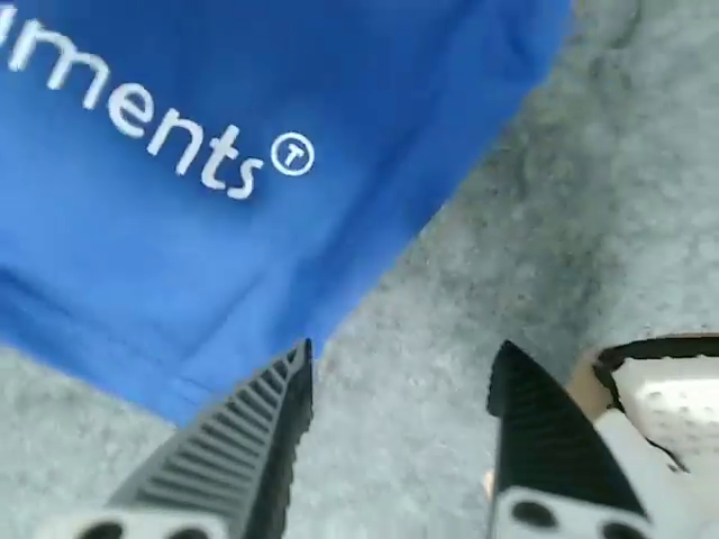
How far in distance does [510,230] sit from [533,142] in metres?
0.030

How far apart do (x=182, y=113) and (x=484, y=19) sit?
3.27 inches

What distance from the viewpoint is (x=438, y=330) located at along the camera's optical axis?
0.610 ft

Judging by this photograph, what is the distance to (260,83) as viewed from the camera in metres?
0.136

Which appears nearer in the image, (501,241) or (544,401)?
(544,401)

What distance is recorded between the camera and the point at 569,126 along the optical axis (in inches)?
6.04

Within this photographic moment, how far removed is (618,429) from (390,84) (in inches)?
5.76

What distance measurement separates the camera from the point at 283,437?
0.101 meters

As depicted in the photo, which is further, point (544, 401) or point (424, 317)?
point (424, 317)

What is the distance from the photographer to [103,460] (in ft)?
0.670

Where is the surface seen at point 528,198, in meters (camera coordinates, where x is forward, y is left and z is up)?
(0.165, -0.058, 0.022)

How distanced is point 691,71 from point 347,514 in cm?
21.4

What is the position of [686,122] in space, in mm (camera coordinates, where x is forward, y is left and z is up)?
(159, -105, 45)

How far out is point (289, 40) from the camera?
13.1cm

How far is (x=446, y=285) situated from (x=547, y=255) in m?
0.037

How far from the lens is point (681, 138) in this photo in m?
0.162

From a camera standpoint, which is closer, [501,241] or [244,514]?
[244,514]

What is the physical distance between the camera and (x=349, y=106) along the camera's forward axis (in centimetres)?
14.1

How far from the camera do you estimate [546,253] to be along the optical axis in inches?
6.97

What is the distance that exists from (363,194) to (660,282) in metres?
0.122

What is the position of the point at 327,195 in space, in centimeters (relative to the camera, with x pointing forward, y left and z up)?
(15.5, 0.6, 2.2)
